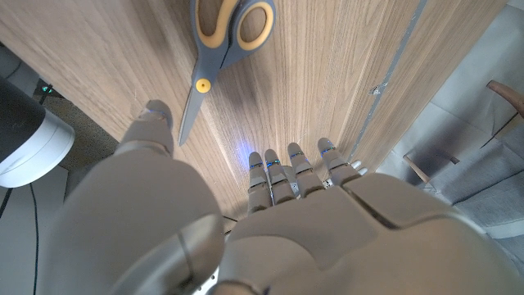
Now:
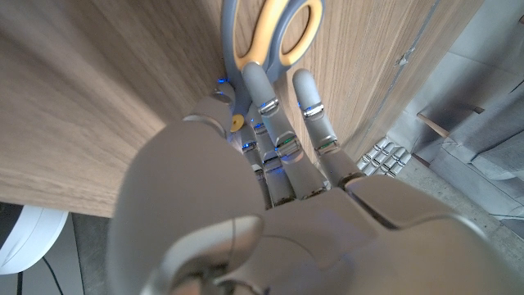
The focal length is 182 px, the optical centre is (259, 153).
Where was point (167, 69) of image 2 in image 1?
out of view
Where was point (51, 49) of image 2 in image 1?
out of view
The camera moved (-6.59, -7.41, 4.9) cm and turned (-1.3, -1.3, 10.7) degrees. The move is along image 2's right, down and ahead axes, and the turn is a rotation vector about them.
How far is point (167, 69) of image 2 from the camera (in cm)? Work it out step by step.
In image 1: out of view, so can't triangulate
Depth by eye ≈ 8.9 cm
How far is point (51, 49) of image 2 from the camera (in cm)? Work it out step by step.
In image 1: out of view, so can't triangulate
Depth by eye ≈ 6.4 cm
